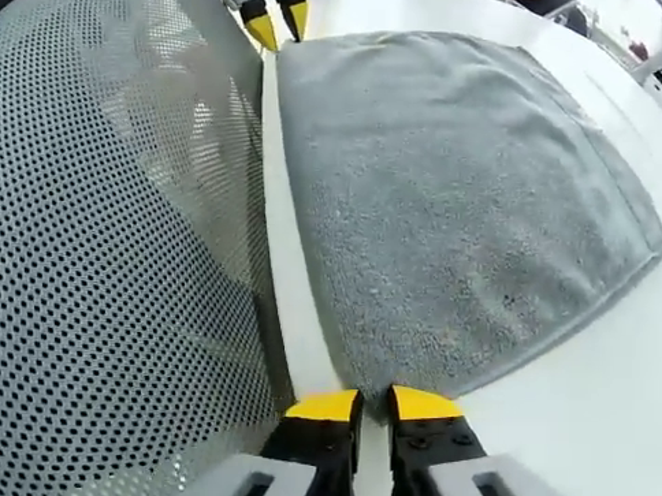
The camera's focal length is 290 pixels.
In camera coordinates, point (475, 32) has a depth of 0.31 m.
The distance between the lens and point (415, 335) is 0.13 m.
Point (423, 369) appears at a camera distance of 0.12 m.
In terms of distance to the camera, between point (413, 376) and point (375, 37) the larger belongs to point (375, 37).
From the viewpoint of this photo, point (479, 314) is 0.13 m away.
